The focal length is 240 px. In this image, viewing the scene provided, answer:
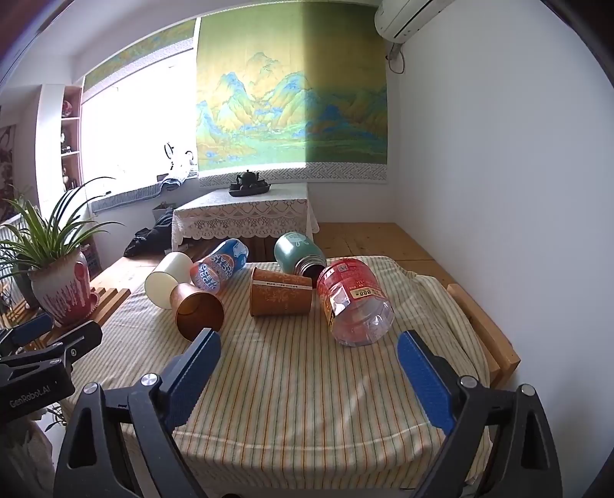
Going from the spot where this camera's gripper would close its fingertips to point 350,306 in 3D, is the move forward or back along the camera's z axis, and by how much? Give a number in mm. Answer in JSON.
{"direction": "forward", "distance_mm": 125}

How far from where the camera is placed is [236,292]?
41.0 cm

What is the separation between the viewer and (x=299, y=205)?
106.9cm

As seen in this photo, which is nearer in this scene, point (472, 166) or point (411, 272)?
point (411, 272)

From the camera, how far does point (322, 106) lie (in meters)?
1.422

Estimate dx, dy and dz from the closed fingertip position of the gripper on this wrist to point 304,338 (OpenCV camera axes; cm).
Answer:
(-0.7, 6.1, 17.7)

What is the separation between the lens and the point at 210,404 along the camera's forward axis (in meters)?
0.206

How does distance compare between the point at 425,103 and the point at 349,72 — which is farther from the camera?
the point at 349,72

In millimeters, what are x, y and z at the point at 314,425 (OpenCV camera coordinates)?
(6, 154, 191)

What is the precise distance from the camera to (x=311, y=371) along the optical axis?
0.254 m

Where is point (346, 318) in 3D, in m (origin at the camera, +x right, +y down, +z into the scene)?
(0.043, 0.061, 0.264)

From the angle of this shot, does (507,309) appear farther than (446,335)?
Yes

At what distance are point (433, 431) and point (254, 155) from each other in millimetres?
1806

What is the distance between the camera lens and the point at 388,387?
0.222m

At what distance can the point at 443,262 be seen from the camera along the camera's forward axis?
1.126 m

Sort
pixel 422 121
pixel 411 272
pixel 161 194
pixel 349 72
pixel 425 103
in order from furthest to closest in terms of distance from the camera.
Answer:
pixel 161 194 > pixel 349 72 > pixel 422 121 > pixel 425 103 > pixel 411 272

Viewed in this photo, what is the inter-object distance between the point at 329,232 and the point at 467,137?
1.094m

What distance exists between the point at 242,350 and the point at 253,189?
111.9cm

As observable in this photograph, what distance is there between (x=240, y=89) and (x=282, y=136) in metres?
0.513

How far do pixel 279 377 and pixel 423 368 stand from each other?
20.3cm

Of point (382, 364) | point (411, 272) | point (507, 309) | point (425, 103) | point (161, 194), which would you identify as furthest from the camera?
point (161, 194)

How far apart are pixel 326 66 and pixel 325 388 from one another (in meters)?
1.893

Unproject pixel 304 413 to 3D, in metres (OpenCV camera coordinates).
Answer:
(-0.003, 0.148, 0.204)

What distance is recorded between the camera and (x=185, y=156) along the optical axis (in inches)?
83.30

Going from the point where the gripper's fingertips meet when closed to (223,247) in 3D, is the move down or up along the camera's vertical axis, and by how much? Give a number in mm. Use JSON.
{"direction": "up", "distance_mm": 71}

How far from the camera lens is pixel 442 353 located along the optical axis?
0.252 m

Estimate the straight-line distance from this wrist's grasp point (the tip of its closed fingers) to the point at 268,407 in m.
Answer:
0.143
